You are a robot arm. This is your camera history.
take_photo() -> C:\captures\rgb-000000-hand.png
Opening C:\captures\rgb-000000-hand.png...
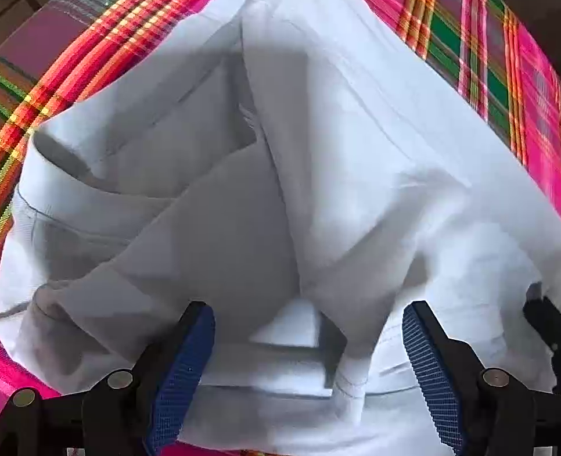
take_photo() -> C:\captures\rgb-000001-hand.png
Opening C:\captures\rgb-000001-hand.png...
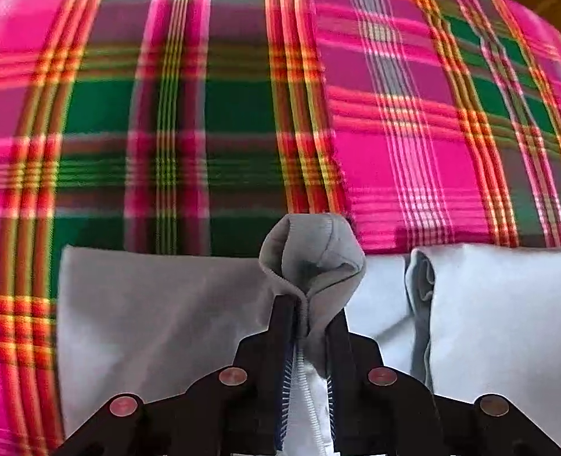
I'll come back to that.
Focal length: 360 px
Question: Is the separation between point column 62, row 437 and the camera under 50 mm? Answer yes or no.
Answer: No.

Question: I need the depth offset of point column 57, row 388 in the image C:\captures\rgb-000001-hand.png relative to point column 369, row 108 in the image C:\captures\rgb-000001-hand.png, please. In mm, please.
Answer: -78

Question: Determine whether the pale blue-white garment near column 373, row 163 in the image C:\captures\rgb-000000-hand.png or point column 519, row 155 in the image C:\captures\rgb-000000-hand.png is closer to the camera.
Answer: pale blue-white garment near column 373, row 163 in the image C:\captures\rgb-000000-hand.png

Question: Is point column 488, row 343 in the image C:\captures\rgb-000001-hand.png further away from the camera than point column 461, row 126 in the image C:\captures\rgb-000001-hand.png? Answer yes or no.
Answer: No.

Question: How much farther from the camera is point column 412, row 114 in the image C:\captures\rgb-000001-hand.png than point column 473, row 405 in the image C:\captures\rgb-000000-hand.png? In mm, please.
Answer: 140

